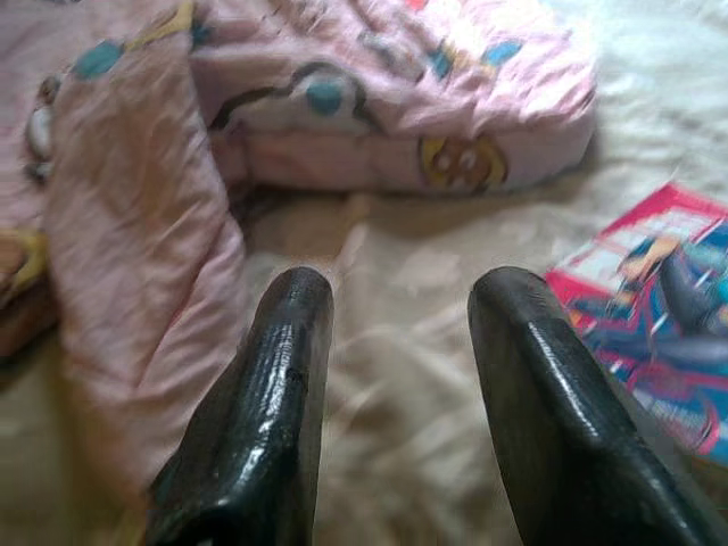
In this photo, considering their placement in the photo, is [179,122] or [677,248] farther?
[677,248]

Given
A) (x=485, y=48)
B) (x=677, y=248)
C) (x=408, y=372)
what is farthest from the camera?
(x=485, y=48)

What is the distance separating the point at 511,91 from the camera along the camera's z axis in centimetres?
47.6

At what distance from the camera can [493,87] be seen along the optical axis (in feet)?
1.62

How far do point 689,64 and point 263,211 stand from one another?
0.54 metres

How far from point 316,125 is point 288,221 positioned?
0.265 ft

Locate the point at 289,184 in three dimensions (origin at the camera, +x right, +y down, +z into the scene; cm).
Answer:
(-6.6, -7.6, 38.7)

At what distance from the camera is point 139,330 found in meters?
0.27

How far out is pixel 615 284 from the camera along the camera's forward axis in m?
0.32

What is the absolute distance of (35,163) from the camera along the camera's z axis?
37.1 centimetres

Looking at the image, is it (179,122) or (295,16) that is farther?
(295,16)

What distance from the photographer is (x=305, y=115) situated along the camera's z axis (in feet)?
1.16

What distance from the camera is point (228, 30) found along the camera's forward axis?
0.36 meters

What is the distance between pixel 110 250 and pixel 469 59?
44.7 centimetres

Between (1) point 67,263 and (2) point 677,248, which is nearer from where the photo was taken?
(1) point 67,263

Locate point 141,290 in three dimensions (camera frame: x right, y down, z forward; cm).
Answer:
(-13.9, 1.0, 28.0)

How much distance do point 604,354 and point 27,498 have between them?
0.35 metres

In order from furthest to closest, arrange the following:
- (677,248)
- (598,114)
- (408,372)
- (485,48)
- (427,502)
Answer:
(485,48)
(598,114)
(677,248)
(408,372)
(427,502)

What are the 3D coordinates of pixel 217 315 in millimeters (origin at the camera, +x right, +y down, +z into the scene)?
(-94, 26, 287)

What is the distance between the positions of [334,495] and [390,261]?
0.556 feet

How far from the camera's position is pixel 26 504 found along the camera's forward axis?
0.861 ft

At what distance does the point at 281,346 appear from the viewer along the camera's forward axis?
6.9cm

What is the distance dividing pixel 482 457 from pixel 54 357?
28.2cm
